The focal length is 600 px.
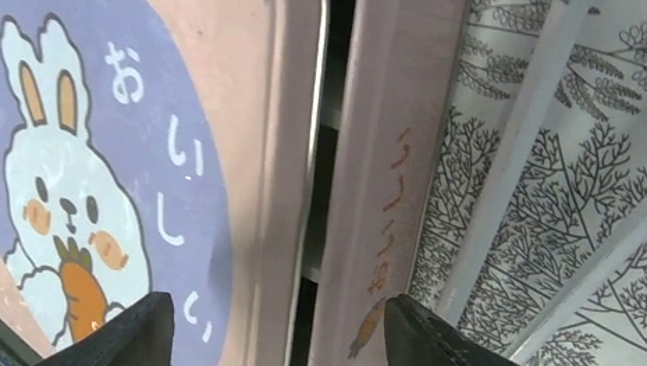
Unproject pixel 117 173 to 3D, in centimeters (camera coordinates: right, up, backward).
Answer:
(-6.1, 0.3, -17.6)

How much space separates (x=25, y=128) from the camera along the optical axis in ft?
0.671

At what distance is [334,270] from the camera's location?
5.90 inches

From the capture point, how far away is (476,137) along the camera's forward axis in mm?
179

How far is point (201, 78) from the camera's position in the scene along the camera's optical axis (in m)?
0.138

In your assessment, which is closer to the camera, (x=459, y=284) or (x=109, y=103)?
(x=109, y=103)

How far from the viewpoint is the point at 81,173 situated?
0.622 feet

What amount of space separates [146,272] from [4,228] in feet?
0.328

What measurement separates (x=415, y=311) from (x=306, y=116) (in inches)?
1.86

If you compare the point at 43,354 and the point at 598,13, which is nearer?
the point at 598,13

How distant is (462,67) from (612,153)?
4.6 cm

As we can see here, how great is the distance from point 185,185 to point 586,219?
0.355 feet

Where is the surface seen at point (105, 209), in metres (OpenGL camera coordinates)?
(-0.069, -0.008, -0.187)

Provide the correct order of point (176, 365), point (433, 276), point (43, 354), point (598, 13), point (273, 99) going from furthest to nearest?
point (43, 354) > point (433, 276) > point (176, 365) > point (598, 13) > point (273, 99)

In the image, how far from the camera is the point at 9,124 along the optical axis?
21.2cm

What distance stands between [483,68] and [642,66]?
3.9cm

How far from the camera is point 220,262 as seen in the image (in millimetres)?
153

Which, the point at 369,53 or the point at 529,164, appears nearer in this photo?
the point at 369,53

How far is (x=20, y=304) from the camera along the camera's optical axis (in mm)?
250

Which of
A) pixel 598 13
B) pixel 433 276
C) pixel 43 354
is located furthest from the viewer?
pixel 43 354

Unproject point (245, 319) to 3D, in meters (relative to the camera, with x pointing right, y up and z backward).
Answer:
(-0.020, -0.035, -0.151)

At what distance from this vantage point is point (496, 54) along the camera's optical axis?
0.557 ft

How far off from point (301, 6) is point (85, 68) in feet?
0.272
